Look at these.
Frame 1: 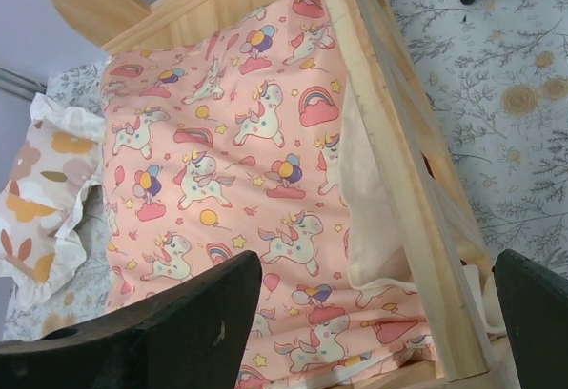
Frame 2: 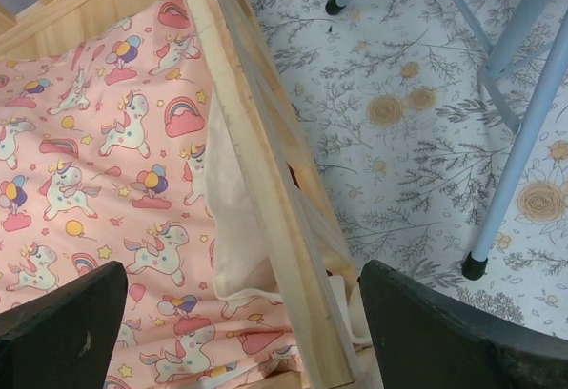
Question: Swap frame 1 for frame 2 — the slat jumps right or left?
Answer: left

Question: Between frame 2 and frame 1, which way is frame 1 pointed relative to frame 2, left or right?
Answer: left

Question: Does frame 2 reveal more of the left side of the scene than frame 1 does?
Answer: no

